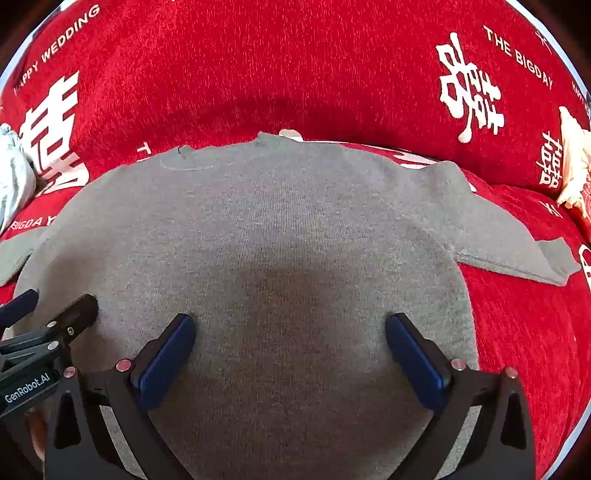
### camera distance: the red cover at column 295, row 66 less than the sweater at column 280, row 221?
no

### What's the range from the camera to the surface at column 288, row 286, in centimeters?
12.1

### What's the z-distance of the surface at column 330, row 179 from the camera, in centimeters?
19.9

